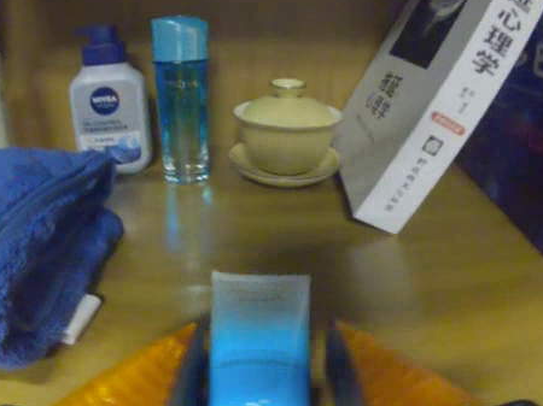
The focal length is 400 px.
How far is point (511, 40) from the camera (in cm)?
17.6
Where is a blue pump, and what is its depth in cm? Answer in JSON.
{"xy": [110, 106], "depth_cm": 28.7}
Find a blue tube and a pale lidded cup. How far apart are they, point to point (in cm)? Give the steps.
Blue tube: at (258, 377), depth ≈ 10.5 cm
Pale lidded cup: at (285, 130), depth ≈ 26.8 cm
Gap in the image plane ≈ 10.9 cm
Depth gap = 26.8 - 10.5 = 16.3 cm
Total distance = √(gap in the image plane² + depth gap²) = √(10.9² + 16.3²) = 19.6 cm
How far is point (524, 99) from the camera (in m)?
0.236
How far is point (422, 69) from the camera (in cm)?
23.1
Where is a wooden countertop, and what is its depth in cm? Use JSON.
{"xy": [451, 298], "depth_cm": 17.8}
